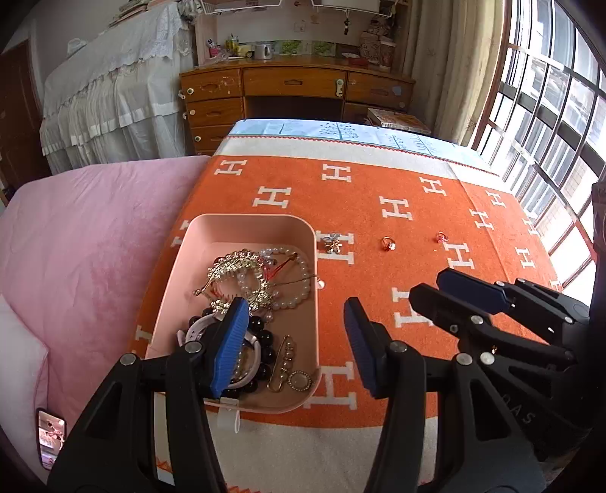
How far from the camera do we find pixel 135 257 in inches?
15.81

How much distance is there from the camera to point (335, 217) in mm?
296

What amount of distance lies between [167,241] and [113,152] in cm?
141.2

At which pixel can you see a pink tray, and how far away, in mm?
(250, 221), 237 mm

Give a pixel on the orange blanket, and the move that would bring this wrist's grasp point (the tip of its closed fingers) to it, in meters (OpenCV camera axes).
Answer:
(364, 197), offset (0.096, -0.092, 0.192)

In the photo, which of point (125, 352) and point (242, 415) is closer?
point (242, 415)

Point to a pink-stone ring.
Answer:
(441, 238)

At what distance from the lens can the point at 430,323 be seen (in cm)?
20.2

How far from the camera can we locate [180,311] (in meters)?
0.20

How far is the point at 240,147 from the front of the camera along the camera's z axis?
413mm

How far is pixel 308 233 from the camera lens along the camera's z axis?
224 millimetres

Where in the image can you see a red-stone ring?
(388,244)

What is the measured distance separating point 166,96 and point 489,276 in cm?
147.2

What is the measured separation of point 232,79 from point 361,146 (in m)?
0.89

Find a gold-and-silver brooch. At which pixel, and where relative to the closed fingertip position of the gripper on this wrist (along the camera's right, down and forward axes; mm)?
(333, 243), offset (41, -29, 127)

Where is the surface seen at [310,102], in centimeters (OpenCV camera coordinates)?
(6.6, -69.0, 105.1)

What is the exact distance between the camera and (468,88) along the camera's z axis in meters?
0.49

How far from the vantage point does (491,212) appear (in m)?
0.32

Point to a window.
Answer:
(549,114)

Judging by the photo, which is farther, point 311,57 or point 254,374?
point 311,57

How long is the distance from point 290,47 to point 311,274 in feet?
5.32

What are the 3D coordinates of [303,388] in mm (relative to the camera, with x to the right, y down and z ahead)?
(5, 125, 163)

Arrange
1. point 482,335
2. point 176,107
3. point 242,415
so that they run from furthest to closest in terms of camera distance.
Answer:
point 176,107, point 242,415, point 482,335
